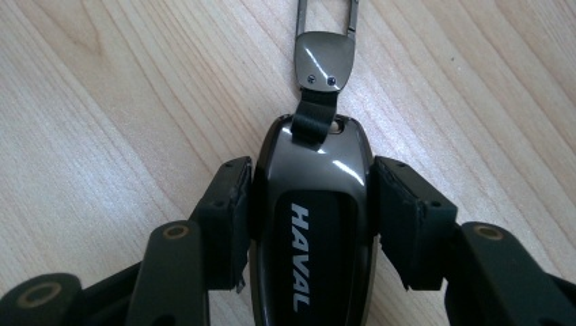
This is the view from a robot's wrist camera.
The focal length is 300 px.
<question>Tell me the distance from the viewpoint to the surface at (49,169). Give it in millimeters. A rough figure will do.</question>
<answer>about 111mm</answer>
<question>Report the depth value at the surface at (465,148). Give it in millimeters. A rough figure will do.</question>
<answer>about 108mm</answer>
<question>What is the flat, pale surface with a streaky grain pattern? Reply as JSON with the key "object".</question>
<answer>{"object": "wood-grain tabletop"}</answer>
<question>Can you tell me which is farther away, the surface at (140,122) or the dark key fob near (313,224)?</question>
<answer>the surface at (140,122)</answer>
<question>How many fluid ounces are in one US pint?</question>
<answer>There are 16 US fluid ounces in one US pint.</answer>
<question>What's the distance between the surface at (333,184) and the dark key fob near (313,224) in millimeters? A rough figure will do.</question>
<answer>about 12mm</answer>
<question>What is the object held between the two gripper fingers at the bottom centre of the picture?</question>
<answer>It is a dark, glossy car key fob.</answer>
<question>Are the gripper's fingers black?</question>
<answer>Yes, the gripper's fingers are black.</answer>
